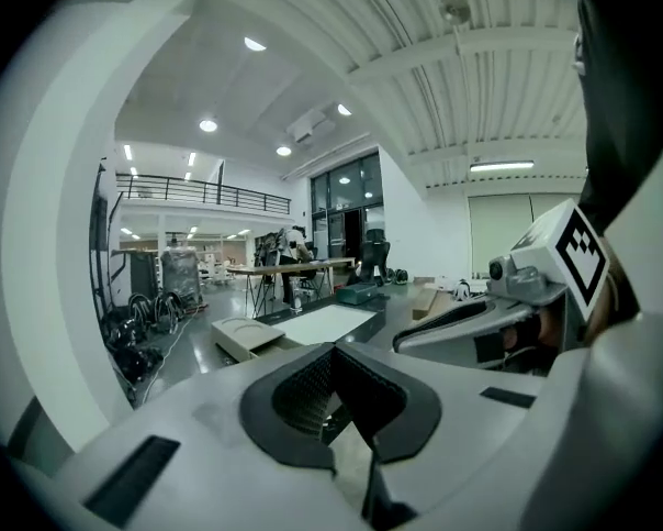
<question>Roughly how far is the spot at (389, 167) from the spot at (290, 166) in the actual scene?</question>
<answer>14.0 feet.</answer>
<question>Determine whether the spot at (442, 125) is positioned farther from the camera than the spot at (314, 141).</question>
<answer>No.</answer>
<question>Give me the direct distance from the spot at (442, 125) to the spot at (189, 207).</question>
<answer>21.5 feet.</answer>
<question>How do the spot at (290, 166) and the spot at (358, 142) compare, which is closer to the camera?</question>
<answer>The spot at (358, 142).</answer>
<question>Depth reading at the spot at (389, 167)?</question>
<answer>13.7 feet.</answer>
